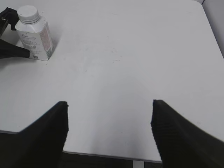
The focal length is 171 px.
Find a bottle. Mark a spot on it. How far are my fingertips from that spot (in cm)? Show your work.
Where the fingertips would meet: pixel (111, 113), depth ≈ 12.1 cm
Bottle: pixel (35, 39), depth ≈ 38.6 cm
Ahead = object depth - fingertip depth = 38.6 - 12.1 = 26.5 cm
Right of the fingertips ≈ -17.2 cm
Down from the fingertips ≈ -10.9 cm
Straight-line distance = sqrt(ahead^2 + right^2 + down^2) = sqrt(26.5^2 + (-17.2)^2 + (-10.9)^2) = 33.4 cm
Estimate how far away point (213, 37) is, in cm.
55.3
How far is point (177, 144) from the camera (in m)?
0.08
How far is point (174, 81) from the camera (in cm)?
43.8
